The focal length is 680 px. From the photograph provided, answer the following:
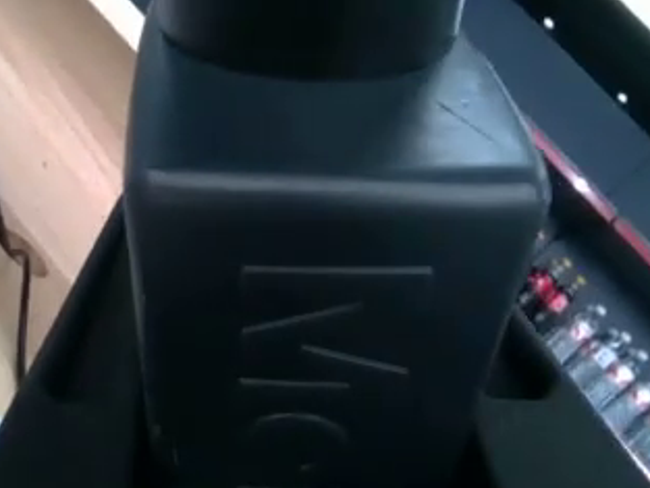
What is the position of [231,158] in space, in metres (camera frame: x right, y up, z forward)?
(-0.008, 0.007, 0.054)

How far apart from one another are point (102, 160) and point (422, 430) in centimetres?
46.5

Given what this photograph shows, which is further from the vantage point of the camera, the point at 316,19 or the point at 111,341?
the point at 111,341

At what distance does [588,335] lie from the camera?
206.2 cm

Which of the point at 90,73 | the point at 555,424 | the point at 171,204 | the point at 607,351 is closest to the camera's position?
the point at 171,204

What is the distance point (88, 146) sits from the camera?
0.494 m

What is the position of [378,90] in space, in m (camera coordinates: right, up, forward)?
(0.005, 0.014, 0.062)

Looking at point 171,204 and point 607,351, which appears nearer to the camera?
point 171,204

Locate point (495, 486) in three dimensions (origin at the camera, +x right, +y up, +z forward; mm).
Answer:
(17, -25, 74)

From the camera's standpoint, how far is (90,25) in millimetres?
489

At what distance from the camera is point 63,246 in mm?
495

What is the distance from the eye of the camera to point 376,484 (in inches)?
3.10

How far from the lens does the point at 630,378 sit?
2.096 m

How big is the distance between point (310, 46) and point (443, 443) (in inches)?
1.72

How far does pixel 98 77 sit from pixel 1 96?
0.081 m

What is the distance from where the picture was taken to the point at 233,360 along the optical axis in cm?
6.4

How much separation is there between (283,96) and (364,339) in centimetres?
2.3

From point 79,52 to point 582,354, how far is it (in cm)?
185.5

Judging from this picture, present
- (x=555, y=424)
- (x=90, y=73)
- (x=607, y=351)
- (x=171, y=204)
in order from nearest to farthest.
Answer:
(x=171, y=204) → (x=555, y=424) → (x=90, y=73) → (x=607, y=351)

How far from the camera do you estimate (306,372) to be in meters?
0.066

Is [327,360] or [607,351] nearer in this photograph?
[327,360]

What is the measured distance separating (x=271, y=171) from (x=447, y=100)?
19mm

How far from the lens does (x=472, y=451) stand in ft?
0.261
